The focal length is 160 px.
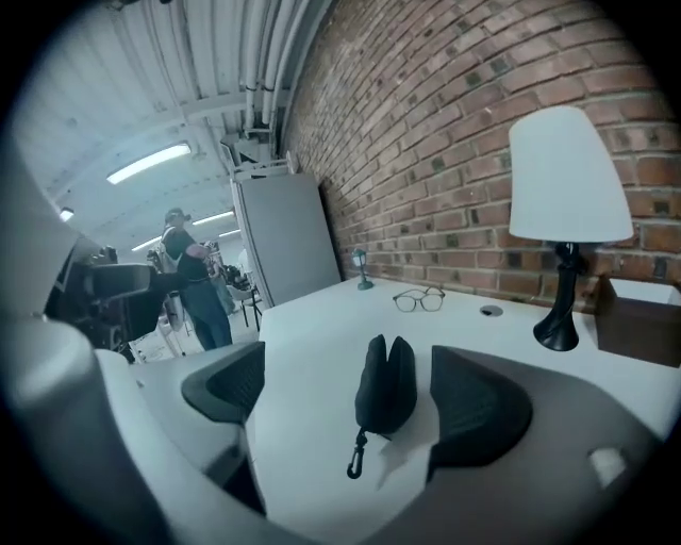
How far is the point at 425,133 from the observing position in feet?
1.227

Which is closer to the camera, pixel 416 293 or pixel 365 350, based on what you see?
pixel 365 350

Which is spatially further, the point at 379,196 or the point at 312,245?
the point at 312,245

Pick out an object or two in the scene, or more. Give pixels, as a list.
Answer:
- black zippered glasses case (384, 383)

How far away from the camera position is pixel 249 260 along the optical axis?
88.5 centimetres

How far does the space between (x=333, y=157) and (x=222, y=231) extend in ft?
13.422

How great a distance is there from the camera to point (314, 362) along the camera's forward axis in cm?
31.8

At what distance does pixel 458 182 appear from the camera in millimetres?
356

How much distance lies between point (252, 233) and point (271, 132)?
5.316 feet

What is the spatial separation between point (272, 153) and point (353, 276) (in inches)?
87.51

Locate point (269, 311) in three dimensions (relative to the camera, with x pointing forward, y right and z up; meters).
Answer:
(0.724, -0.362, -0.218)

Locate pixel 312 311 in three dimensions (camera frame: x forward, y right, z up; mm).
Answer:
(613, -126, -177)

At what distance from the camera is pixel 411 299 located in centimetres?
50.1

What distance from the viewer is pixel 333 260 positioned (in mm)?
1113

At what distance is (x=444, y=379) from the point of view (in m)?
0.065

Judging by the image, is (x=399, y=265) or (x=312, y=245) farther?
(x=312, y=245)

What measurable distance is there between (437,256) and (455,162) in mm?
291

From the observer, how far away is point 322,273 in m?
1.080
